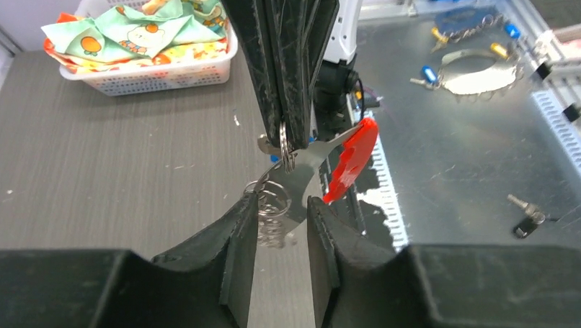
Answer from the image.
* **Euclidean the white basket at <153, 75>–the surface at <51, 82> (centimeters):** 30.4
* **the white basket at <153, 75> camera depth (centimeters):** 62.3
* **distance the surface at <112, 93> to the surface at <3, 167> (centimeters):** 25.8
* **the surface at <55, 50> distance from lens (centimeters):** 57.0
